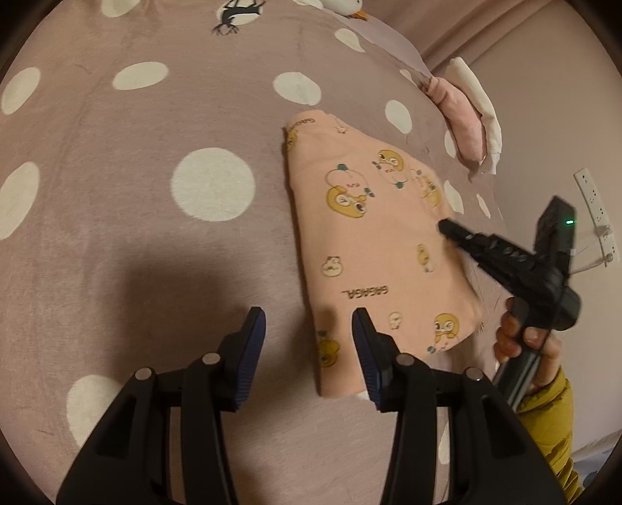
Q1. Next, the distance between the mauve polka-dot bedspread at pixel (156, 253) and the small peach garment at pixel (373, 249). Measure in inches. Roughly is fine.
A1. 6

Q2. How much farther from the viewer is the small peach garment at pixel (373, 249) than the mauve polka-dot bedspread at pixel (156, 253)? Measure in inches. Roughly is fine.
A2. 2

Q3. What depth does the camera see the point at (283, 184) at? Measure in inches. Roughly is fine.
A3. 8

Q4. What is the direct line distance between the point at (471, 356) and the point at (168, 148)? Measure in inches. Roughly is fine.
A4. 16

